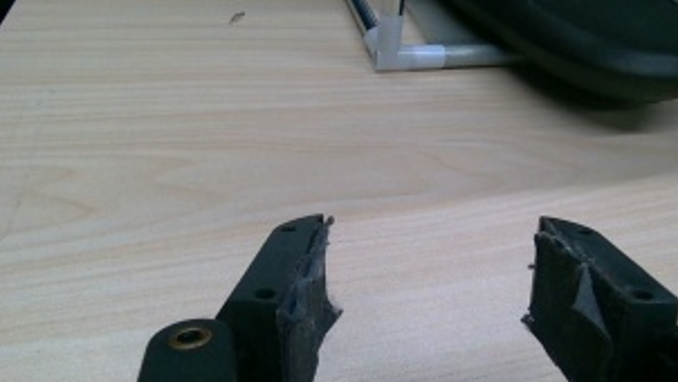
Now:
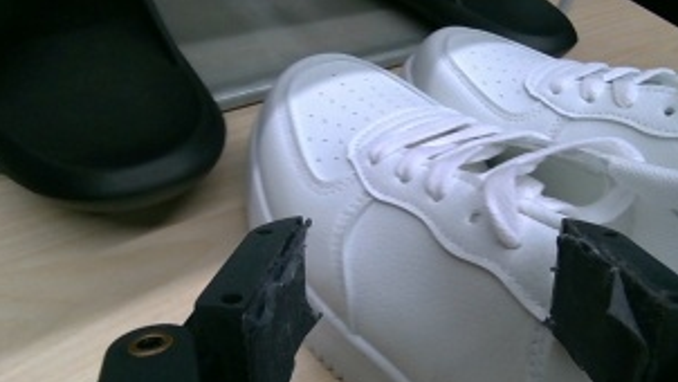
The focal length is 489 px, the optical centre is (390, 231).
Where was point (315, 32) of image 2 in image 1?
out of view
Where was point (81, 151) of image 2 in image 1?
[620, 38]
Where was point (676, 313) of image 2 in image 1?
on the gripper
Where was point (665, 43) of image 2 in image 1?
out of view
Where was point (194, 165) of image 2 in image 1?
out of view
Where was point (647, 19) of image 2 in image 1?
out of view
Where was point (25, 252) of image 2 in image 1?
[530, 124]
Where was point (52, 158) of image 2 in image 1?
[599, 38]
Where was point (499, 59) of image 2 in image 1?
out of view
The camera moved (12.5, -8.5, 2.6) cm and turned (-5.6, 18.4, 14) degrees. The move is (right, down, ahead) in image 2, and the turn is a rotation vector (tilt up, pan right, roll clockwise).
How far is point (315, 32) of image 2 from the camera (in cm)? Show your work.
Same point in image 1: out of view, so can't triangulate
Estimated depth ≈ 34.5 cm
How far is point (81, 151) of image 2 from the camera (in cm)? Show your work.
Same point in image 1: (620, 38)
Lens distortion: small
Without the rotation = (620, 38) rotated by (5.6, -18.4, -14) degrees = (400, -32)
Shift in x = 400 − 81 = 319 px
Pixels from centre = 400 − 390 = 10 px
Depth = (focal length × move right − pixels from centre × move ahead) ÷ shift = (489 × 12.5 − 10 × 2.6) ÷ 319 = (6112.5 − 26) ÷ 319 = 6086.5 ÷ 319 = 19.1 cm
